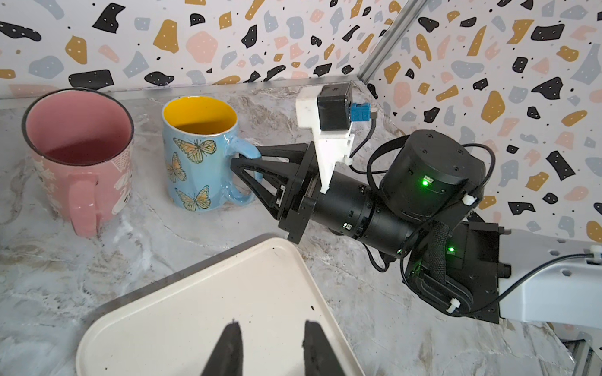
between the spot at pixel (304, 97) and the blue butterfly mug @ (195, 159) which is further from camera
blue butterfly mug @ (195, 159)

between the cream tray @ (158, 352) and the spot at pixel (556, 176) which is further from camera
spot at pixel (556, 176)

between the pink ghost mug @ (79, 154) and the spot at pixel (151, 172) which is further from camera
spot at pixel (151, 172)

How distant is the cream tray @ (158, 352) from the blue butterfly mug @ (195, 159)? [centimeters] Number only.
18.9

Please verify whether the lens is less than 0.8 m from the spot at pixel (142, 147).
yes

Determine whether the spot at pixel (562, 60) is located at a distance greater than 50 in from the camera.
no

